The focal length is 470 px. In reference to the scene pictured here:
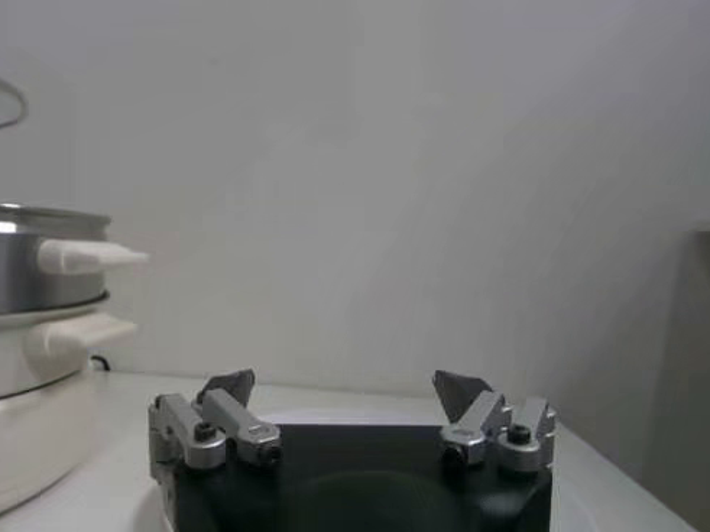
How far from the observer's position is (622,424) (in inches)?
29.63

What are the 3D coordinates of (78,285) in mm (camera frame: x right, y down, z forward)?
(-217, 15, 356)

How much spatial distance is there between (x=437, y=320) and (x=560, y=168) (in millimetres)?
286

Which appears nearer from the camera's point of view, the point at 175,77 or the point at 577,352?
the point at 175,77

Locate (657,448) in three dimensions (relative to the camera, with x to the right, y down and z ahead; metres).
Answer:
(0.469, 0.284, 0.762)

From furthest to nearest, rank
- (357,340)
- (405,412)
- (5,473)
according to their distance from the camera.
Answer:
(357,340), (405,412), (5,473)

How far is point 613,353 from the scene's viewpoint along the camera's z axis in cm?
74.2

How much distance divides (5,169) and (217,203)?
321 millimetres

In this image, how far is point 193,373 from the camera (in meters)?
0.689

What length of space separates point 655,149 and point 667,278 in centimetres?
19.2

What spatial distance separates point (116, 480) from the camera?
385mm

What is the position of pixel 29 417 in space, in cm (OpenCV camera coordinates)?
(-23.3, 10.8, 32.1)

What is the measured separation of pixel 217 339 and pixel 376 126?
0.389 meters

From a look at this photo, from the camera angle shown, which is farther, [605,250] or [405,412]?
[605,250]

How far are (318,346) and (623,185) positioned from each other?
50.9 centimetres

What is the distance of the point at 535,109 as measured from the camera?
0.703m

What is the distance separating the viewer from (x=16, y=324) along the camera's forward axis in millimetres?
302

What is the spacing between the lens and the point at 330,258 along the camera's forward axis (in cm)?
69.6

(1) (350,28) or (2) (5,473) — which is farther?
(1) (350,28)

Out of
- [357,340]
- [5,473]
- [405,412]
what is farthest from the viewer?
[357,340]

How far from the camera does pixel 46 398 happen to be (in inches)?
13.19

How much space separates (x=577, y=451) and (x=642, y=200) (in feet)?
1.285

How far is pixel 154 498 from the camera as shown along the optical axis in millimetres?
368
